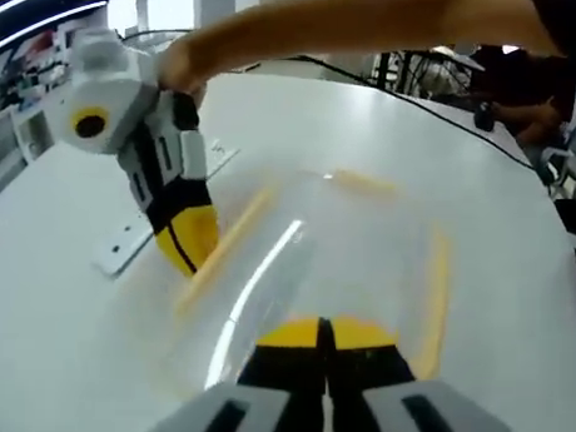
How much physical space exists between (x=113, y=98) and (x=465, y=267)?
352 mm

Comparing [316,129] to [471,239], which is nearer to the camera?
[471,239]

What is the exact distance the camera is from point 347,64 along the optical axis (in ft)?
6.58

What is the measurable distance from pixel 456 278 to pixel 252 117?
0.47m

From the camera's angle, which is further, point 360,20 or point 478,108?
point 478,108

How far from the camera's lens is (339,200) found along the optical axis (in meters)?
0.32

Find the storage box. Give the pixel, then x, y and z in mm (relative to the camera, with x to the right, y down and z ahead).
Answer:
(327,262), at (38, 46, 256)

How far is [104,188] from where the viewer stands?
0.36m

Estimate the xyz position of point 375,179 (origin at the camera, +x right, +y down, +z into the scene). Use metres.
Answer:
(0.121, -0.050, 0.352)

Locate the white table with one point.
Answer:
(40, 324)

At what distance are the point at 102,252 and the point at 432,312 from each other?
0.37m

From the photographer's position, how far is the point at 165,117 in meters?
0.16

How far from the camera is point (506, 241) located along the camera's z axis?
253mm

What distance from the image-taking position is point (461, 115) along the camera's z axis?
56.2 cm

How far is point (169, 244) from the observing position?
6.97 inches

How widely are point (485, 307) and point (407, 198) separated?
0.17m

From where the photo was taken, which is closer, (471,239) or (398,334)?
(398,334)

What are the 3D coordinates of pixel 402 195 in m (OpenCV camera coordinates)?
(0.150, -0.025, 0.324)

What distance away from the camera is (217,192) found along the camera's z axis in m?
0.34
